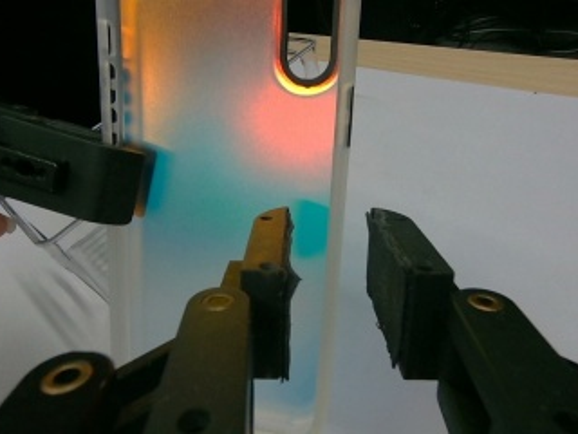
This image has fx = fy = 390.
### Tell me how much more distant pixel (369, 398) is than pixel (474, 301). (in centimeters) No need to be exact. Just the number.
12

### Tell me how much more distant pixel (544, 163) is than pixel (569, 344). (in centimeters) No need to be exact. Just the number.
8

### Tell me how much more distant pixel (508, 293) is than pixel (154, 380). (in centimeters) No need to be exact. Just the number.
15

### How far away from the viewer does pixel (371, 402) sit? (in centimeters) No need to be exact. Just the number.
19

